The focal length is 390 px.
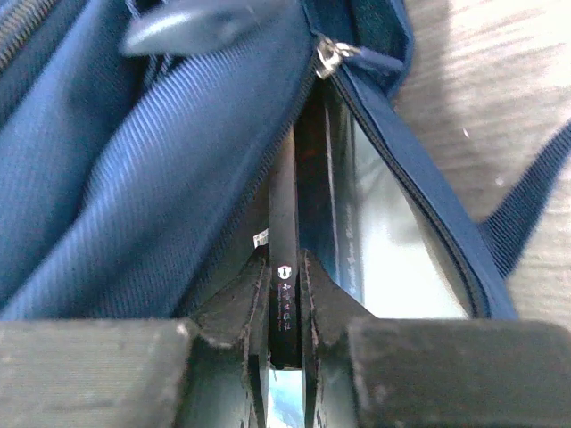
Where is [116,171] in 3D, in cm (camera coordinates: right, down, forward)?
(-4.0, -1.0, 9.3)

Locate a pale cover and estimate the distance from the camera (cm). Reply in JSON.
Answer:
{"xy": [386, 258], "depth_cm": 19.2}

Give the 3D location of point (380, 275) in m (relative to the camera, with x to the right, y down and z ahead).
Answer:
(0.048, 0.031, 0.195)

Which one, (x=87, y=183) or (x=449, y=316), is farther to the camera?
(x=449, y=316)

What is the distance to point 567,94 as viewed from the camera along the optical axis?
5.31 inches

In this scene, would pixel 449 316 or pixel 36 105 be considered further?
pixel 449 316

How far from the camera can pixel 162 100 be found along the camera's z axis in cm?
9.9

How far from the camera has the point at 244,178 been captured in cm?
11.4

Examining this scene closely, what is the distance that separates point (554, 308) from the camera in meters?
0.144

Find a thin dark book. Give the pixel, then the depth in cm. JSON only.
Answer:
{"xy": [285, 224], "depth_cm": 12.4}

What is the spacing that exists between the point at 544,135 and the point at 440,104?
0.044 m

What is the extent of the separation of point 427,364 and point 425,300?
15.9cm

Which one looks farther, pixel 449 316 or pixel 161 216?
pixel 449 316

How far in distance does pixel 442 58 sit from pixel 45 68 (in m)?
0.149

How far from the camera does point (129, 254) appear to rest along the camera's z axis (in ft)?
0.306

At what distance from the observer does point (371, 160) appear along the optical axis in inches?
7.55

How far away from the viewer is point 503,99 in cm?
15.0

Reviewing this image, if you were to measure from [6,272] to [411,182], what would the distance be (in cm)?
12.0

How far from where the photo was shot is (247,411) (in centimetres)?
6.9
